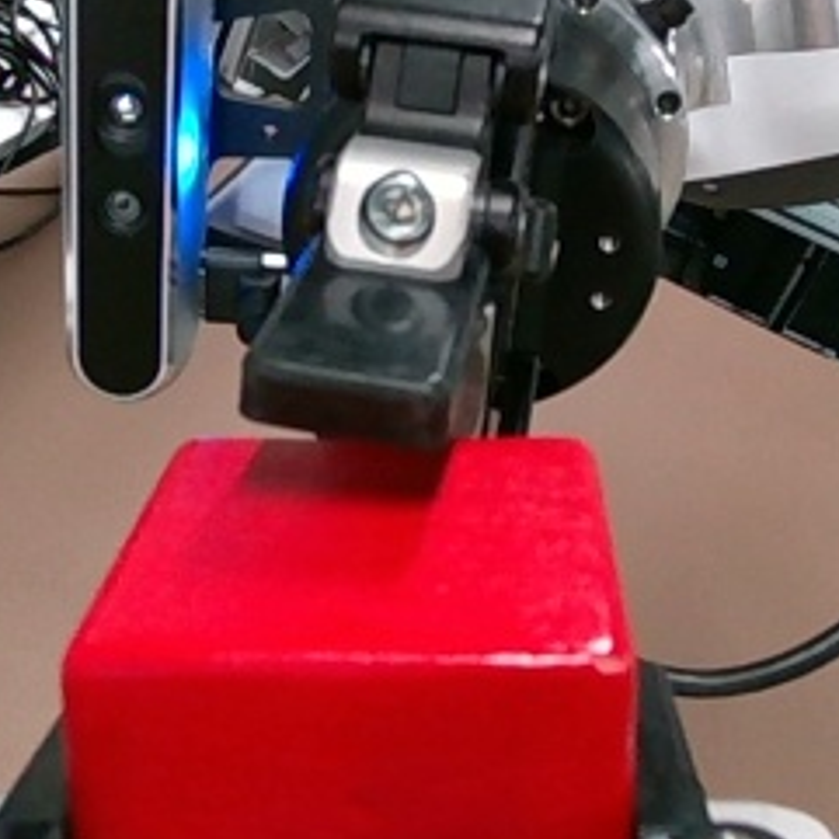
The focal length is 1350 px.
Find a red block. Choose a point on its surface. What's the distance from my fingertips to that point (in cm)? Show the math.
Where the fingertips would meet: pixel (375, 734), depth ~ 16.4 cm
Red block: pixel (353, 663), depth ~ 11.3 cm
Forward = object depth - fingertip depth = 11.3 - 16.4 = -5.1 cm
Right of the fingertips ~ 0.1 cm
Down from the fingertips ~ -2.5 cm
Total distance = sqrt(forward**2 + right**2 + down**2) = sqrt((-5.1)**2 + 0.1**2 + (-2.5)**2) = 5.7 cm
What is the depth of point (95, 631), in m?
0.117
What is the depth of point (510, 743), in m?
0.114
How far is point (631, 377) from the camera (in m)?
1.138
